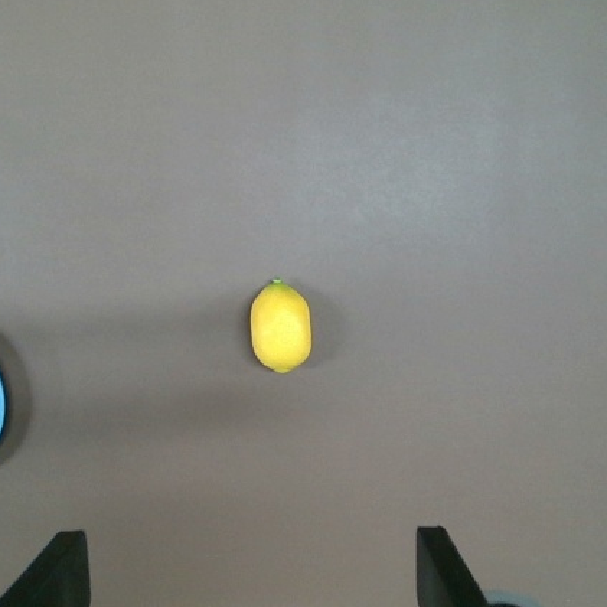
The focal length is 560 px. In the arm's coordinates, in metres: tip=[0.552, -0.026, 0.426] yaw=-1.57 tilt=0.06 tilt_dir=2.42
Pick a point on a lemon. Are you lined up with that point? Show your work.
Lemon: at (281, 329)
Where the gripper would land: (289, 333)
Error right in the picture ~ -0.007 m
Error up in the picture ~ 0.004 m
Picture right, in the arm's axes = (cos(yaw), sin(yaw)) = (cos(-1.57), sin(-1.57)) = (0.001, -1.000)
Picture up, in the arm's axes = (-sin(yaw), cos(yaw)) = (1.000, 0.001)
Move = error right * picture right + error up * picture up = -0.007 * (0.001, -1.000) + 0.004 * (1.000, 0.001) = (0.004, 0.007) m
New position = tip + move = (0.552, -0.026) + (0.004, 0.007) = (0.556, -0.019) m
Length of the move = sqrt(0.004**2 + 0.007**2) = 0.008 m
Lined up (within 0.02 m)? 0.008 < 0.02, so yes
